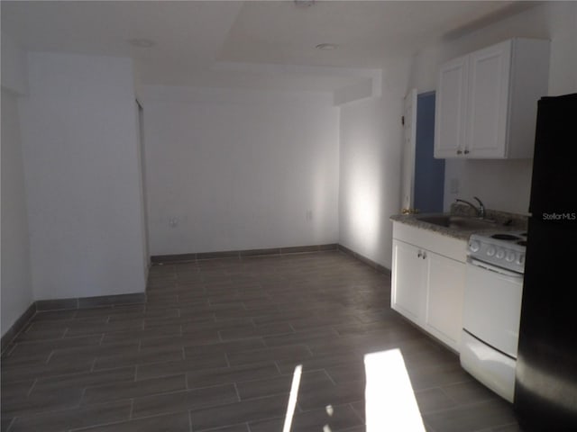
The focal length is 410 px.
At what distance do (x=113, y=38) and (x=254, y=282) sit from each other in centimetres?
288

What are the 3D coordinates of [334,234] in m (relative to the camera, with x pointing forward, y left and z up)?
(6.52, -0.72, -0.29)

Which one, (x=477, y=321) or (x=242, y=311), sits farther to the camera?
(x=242, y=311)

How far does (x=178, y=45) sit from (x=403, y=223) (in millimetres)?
2378

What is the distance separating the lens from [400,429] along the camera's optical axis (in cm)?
222

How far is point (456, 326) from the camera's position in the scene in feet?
9.33

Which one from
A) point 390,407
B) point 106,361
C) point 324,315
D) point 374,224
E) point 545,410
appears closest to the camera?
point 545,410

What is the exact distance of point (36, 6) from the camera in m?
2.57

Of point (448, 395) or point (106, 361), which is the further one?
point (106, 361)

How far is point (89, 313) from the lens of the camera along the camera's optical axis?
388cm

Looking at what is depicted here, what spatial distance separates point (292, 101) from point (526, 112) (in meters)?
3.77

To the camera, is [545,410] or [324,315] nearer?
[545,410]

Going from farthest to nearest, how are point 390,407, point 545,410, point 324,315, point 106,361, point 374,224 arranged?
point 374,224
point 324,315
point 106,361
point 390,407
point 545,410

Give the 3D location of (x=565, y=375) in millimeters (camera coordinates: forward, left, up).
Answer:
(1928, -1291, -745)

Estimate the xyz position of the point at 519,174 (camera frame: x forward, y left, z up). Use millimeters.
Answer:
(3127, -1747, 317)

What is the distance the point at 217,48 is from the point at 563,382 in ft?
10.8

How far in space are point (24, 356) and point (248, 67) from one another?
3428mm

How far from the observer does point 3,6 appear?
8.43 feet

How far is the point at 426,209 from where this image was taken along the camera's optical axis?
13.9 ft

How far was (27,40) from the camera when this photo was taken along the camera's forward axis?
3.29 metres

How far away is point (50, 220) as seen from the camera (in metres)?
3.88

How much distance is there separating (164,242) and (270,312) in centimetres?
249
